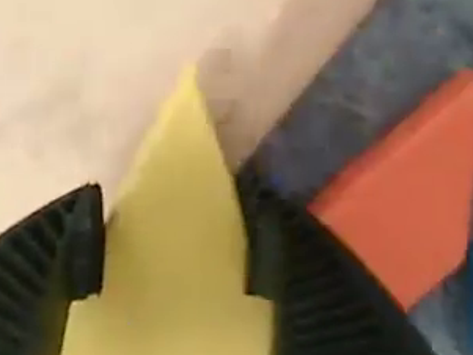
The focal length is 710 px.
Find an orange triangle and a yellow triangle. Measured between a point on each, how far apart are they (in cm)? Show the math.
Orange triangle: pixel (407, 184), depth ≈ 12.7 cm
Yellow triangle: pixel (179, 336), depth ≈ 12.6 cm
Offset in the image plane ≈ 4.9 cm
Depth offset = 12.7 − 12.6 = 0.1 cm
Straight-line distance = √(offset in the image plane² + depth offset²) = √(4.9² + 0.1²) = 4.9 cm
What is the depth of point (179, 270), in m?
0.123
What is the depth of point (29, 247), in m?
0.106
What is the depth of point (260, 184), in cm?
13.2
